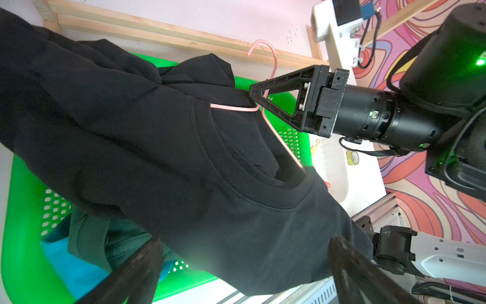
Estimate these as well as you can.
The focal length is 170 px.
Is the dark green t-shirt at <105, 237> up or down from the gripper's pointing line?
In the gripper's frame, the vertical direction toward the dark green t-shirt at <105, 237> is down.

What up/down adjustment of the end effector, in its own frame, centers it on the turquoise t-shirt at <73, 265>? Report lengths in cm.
The TCP, moving up or down in the tool frame to center on the turquoise t-shirt at <73, 265>, needs to go 7.3 cm down.

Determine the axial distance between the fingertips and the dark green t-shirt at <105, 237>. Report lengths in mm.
Close to 35 mm.

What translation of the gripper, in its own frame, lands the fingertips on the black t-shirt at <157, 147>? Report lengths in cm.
Using the gripper's own axes, the move from the fingertips to the black t-shirt at <157, 147> is 7.8 cm to the left, 2.1 cm up and 7.6 cm forward.

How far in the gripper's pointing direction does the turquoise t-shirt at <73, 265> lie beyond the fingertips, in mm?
Looks like 33 mm.

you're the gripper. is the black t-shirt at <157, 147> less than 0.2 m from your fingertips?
Yep

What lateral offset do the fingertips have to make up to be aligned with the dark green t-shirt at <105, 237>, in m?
0.119 m to the left.

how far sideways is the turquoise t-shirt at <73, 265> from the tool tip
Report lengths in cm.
15.8 cm to the left to line up with the turquoise t-shirt at <73, 265>.

